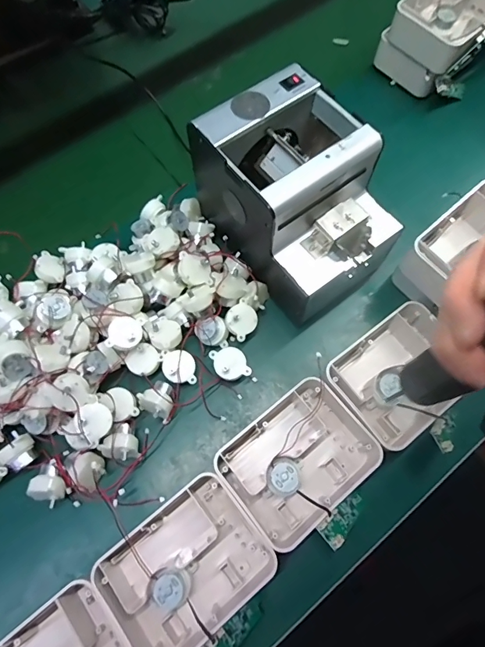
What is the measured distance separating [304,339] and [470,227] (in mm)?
210

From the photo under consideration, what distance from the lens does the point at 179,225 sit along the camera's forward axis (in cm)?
44.5

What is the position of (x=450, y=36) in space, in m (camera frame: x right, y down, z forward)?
(0.262, -0.362, 0.502)

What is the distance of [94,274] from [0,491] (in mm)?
229

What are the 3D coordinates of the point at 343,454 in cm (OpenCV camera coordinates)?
(9.6, 12.5, 37.9)

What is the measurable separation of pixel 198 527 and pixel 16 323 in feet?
0.860

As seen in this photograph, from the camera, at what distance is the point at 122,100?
571mm

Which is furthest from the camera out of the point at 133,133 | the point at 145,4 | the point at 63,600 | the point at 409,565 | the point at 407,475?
the point at 145,4

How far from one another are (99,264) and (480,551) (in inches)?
19.42

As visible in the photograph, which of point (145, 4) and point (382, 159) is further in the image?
point (145, 4)

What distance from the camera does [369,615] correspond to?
0.413 meters

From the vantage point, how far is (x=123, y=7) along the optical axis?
0.647 metres

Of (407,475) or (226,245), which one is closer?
(407,475)

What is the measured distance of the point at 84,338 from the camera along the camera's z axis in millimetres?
391

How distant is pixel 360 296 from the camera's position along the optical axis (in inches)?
17.66

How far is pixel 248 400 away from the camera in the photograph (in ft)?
1.345

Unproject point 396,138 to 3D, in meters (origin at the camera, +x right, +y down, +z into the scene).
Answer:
(0.219, -0.262, 0.565)

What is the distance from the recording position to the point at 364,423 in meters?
0.358

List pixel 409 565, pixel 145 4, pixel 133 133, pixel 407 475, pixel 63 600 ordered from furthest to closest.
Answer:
pixel 145 4 → pixel 133 133 → pixel 409 565 → pixel 407 475 → pixel 63 600

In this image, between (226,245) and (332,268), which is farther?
(226,245)

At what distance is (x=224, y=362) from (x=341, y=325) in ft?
0.456

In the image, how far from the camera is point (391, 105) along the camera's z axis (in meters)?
0.565

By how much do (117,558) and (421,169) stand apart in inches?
23.37
